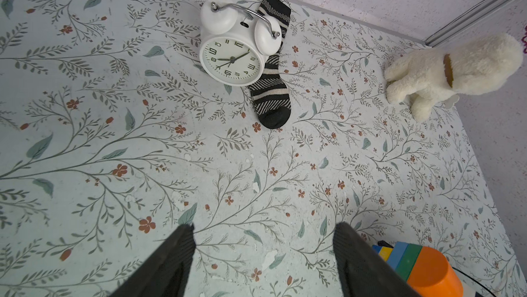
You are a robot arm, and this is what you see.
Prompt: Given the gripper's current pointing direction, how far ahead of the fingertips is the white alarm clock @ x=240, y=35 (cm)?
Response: about 22.5 cm

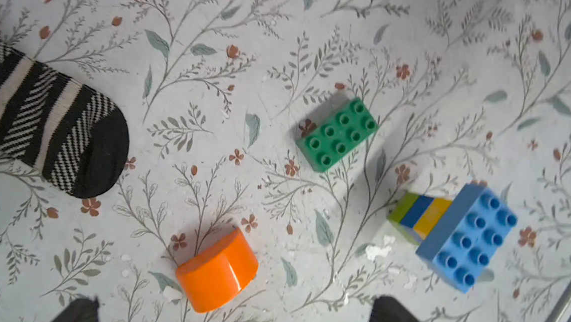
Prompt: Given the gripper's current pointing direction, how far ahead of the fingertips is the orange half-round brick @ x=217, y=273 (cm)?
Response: about 12.0 cm

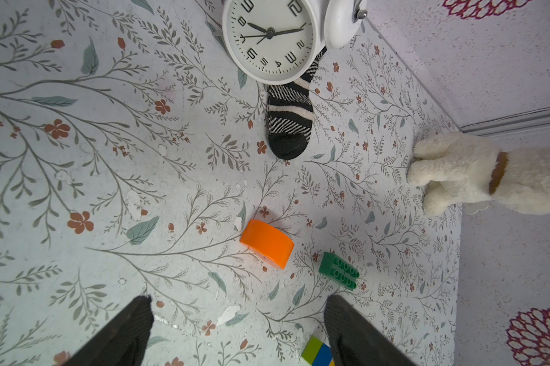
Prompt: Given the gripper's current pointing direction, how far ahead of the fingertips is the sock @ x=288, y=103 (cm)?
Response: about 24.7 cm

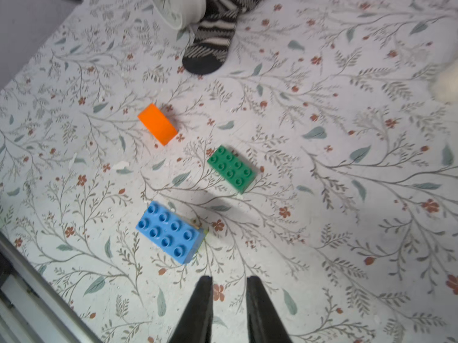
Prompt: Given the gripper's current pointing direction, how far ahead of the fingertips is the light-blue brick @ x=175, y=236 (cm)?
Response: about 9.1 cm

